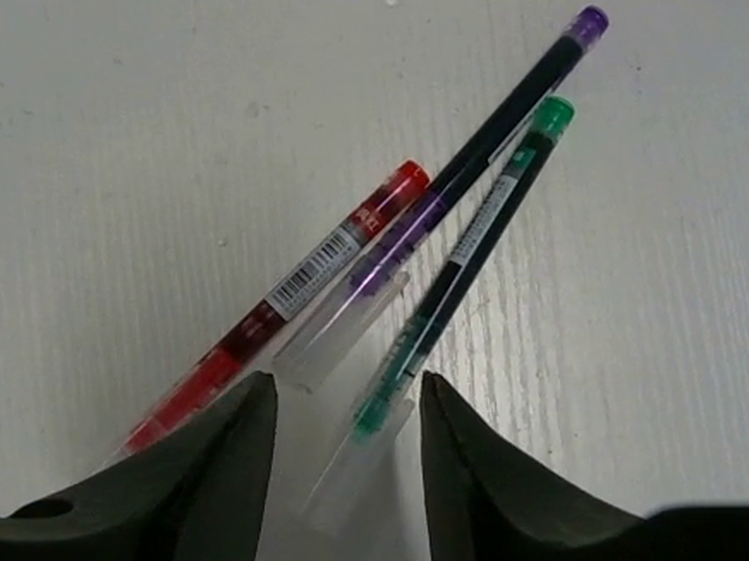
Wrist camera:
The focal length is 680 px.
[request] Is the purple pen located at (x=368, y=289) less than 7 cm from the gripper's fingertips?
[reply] yes
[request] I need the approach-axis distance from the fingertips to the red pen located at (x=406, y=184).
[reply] That'd be 0.071 m.
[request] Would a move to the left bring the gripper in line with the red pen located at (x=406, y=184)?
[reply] no
